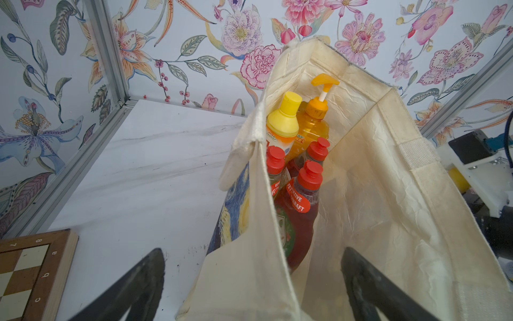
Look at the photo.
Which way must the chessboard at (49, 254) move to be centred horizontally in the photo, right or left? Right.
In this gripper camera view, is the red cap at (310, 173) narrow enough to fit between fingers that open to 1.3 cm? No.
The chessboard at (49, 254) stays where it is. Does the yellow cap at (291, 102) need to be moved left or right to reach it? Left.
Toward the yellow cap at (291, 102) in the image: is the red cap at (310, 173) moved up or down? Up.
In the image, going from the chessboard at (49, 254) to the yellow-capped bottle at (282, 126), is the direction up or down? Up.
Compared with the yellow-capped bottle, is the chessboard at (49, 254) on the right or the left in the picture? Left.
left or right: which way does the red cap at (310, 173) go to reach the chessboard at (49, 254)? Left.
